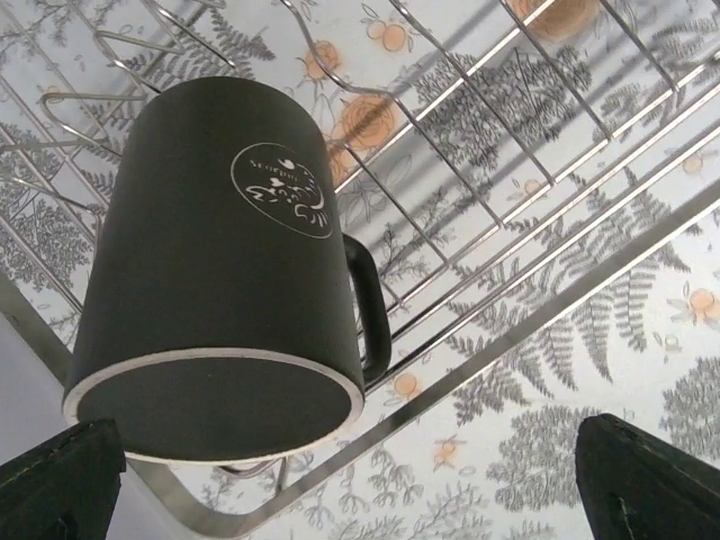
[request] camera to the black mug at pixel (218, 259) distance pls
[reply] Approximately 4.8 in.
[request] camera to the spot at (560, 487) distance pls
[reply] Approximately 10.8 in.
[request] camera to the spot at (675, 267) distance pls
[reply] Approximately 9.7 in.
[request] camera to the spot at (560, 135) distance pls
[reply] Approximately 9.6 in.
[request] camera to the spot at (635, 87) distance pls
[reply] Approximately 9.3 in.
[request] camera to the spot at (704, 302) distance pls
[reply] Approximately 9.8 in.
